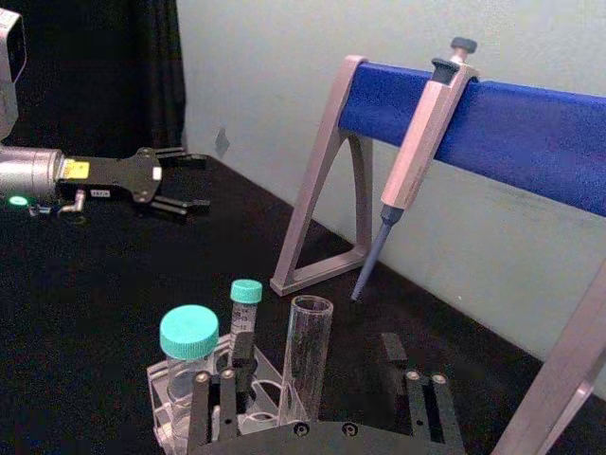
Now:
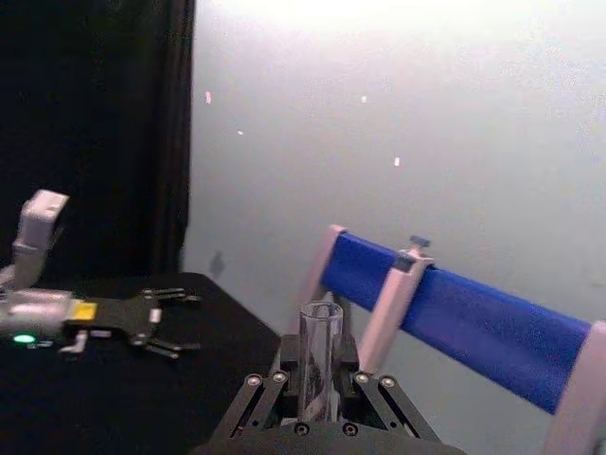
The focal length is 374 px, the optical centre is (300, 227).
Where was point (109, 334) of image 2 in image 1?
[109, 193]
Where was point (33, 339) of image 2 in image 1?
[28, 201]
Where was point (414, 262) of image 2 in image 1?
[455, 70]
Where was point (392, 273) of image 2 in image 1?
[427, 89]
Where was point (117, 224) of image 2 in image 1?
[109, 105]
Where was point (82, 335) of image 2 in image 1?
[80, 194]
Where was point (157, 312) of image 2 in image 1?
[159, 170]
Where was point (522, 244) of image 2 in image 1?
[587, 53]
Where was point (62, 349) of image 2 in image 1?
[62, 209]
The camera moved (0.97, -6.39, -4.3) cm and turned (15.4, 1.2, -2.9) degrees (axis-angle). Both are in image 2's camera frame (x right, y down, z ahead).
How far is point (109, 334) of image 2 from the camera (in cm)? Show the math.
Match in image 1: (109, 193)
Lens distortion: small
Corrected for the turn = (109, 193) rotated by (-15.4, -1.2, 2.9) degrees = (97, 284)
Disparity in y = 284 − 334 = -50 px
Pixels from centre = 284 − 227 = 57 px
Depth = (focal length × move down − pixels from centre × move ahead) / disparity = (374 × (-6.39) − 57 × (-4.3)) / (-50) = (-2389.86 − (-245.1)) / (-50) = -2144.76 / (-50) = 42.9 cm
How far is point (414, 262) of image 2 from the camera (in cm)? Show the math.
Match in image 1: (455, 70)
Lens distortion: small
Corrected for the turn = (455, 70) rotated by (-15.4, -1.2, 2.9) degrees = (440, 186)
Disparity in y = 186 − 262 = -76 px
Pixels from centre = 186 − 227 = -41 px
Depth = (focal length × move down − pixels from centre × move ahead) / disparity = (374 × (-6.39) − (-41) × (-4.3)) / (-76) = (-2389.86 − 176.3) / (-76) = -2566.16 / (-76) = 33.8 cm
